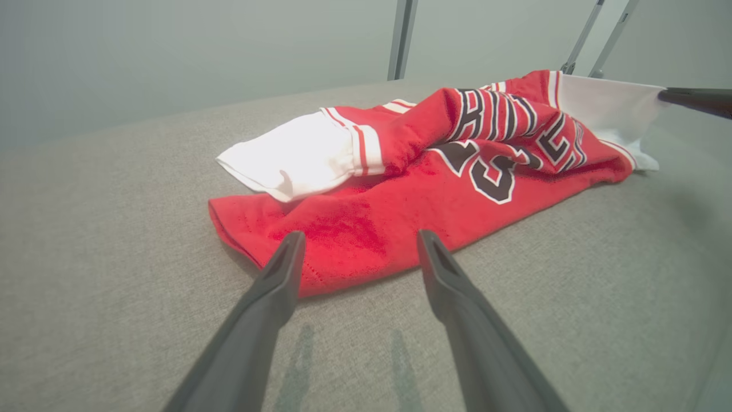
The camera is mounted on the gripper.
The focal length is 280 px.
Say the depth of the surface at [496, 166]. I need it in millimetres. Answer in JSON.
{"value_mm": 229}
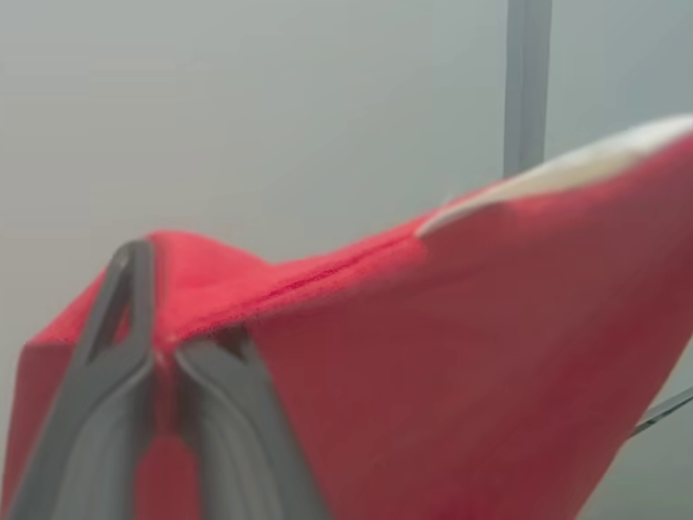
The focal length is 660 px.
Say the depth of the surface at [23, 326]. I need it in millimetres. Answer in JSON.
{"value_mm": 481}
